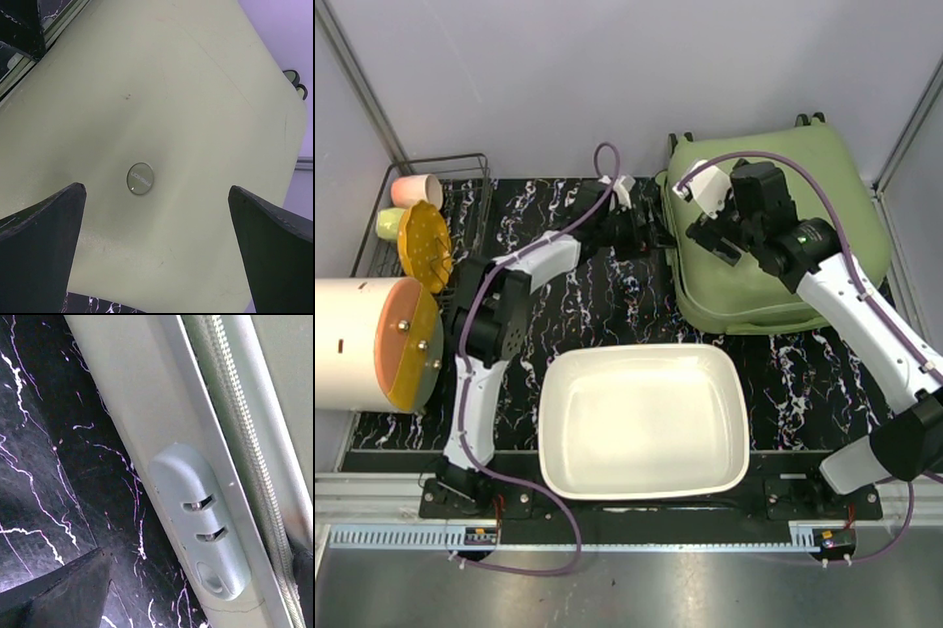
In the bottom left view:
Q: How far forward, along the gripper's axis, is the zipper at pixel column 247, row 451 from the tips of the jaws?
A: 1.5 centimetres
Q: Which direction and how far sideways to align the fingertips with the zipper at pixel column 247, row 451?
A: Right 1.7 centimetres
Q: Say how far the tool tip is from the grey side fitting at pixel column 201, row 523.
a. 4.0 centimetres b. 1.9 centimetres
A: b.
